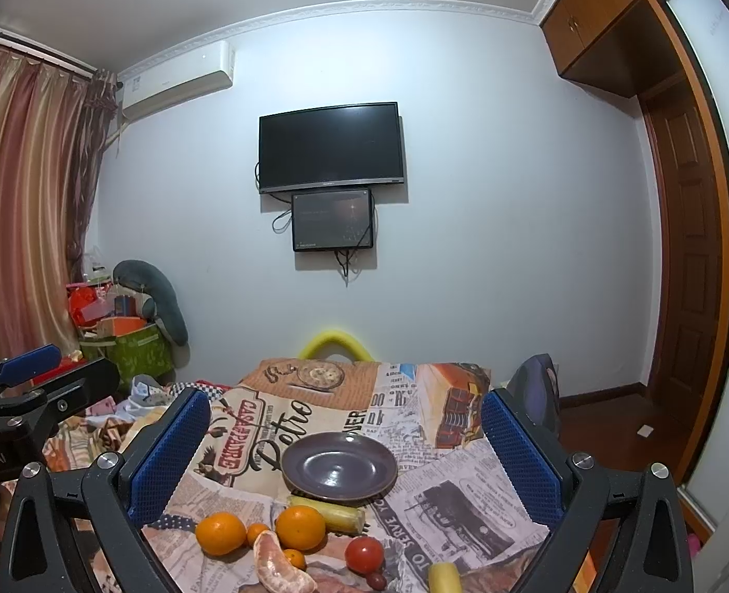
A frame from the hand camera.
How far do you reckon the surface at <414, 46> is from the surface at <318, 256>?

135cm

the surface at <414, 46> further than 100cm from cam

yes

Depth estimate for the surface at <111, 103>, please.

145cm

What's the straight distance from the surface at <392, 276> over to the surface at <585, 307>?

116cm

